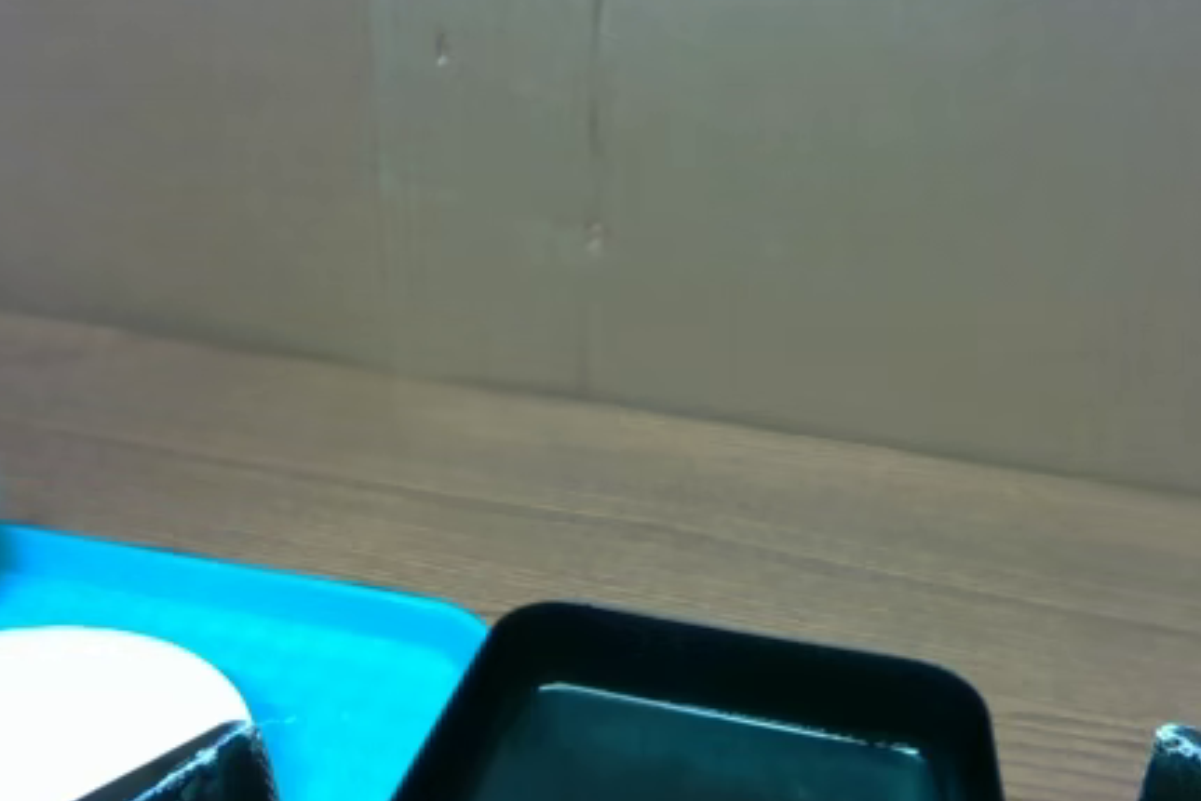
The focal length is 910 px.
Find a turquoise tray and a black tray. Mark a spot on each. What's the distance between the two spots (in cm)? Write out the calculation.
Turquoise tray: at (347, 685), depth: about 36.3 cm
Black tray: at (738, 665), depth: about 35.9 cm
Offset across the image: about 15.7 cm
Depth offset = 36.3 - 35.9 = 0.4 cm
Distance = sqrt(offset across the image^2 + depth offset^2) = sqrt(15.7^2 + 0.4^2) = 15.7 cm
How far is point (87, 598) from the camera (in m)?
0.397
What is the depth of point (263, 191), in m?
0.630
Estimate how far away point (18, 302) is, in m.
0.719
